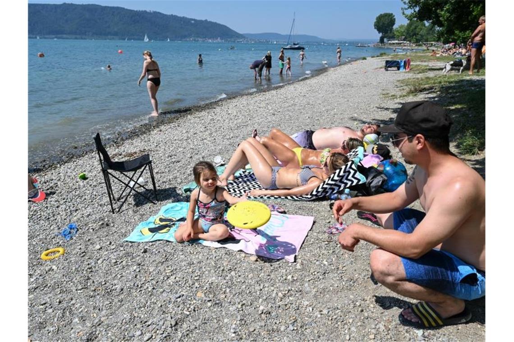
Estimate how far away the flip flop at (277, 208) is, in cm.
487.1
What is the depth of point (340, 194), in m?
4.93
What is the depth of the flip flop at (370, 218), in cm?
446.9
